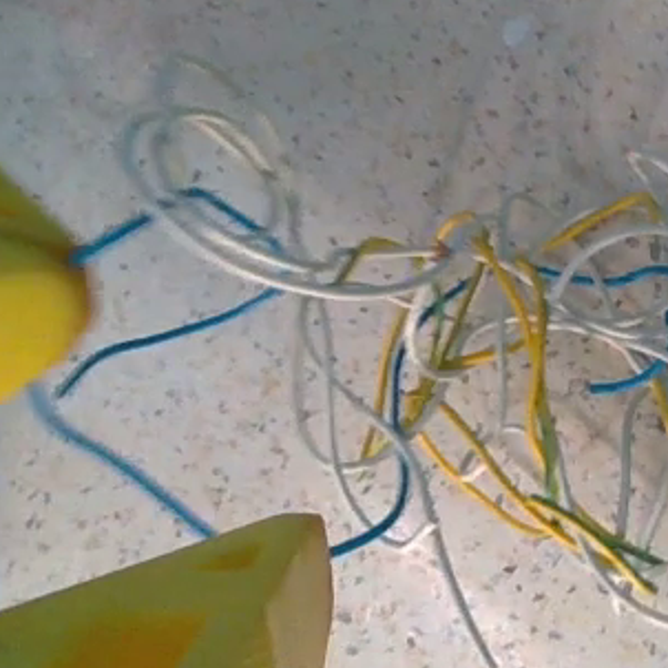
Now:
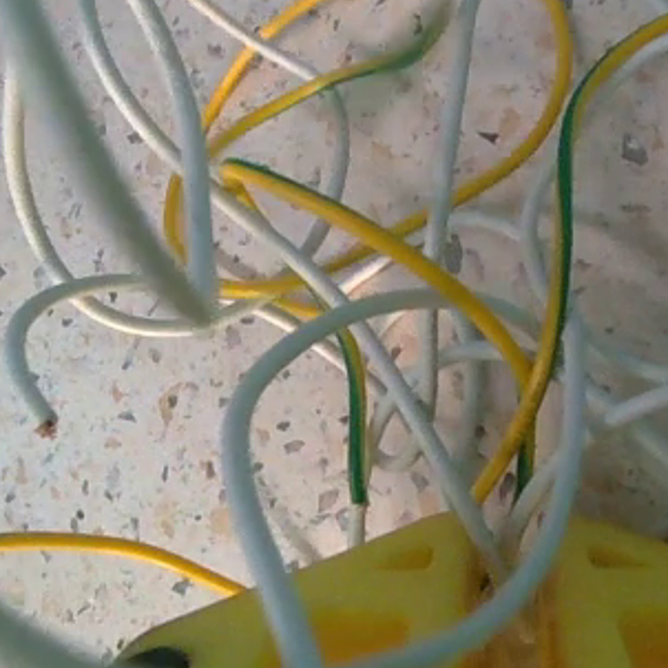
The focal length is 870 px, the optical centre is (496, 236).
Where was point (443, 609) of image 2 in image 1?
on the gripper
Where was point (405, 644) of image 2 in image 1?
on the gripper
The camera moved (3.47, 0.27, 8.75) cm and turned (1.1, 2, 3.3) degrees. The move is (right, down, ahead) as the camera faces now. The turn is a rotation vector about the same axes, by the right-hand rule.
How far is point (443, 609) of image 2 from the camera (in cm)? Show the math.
Match in image 1: it moves with the camera, so can't triangulate
Estimated depth ≈ 7.1 cm
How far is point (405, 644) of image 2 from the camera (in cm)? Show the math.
Match in image 1: it moves with the camera, so can't triangulate
Estimated depth ≈ 6.7 cm
